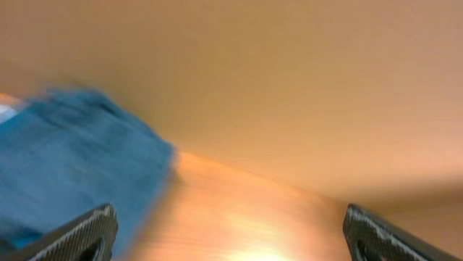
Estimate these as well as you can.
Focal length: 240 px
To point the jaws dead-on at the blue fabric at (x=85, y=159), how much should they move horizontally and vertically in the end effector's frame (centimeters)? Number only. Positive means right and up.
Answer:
-24.5, -14.2
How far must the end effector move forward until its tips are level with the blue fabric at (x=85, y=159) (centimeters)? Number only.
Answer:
25.8
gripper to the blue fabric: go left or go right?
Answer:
left
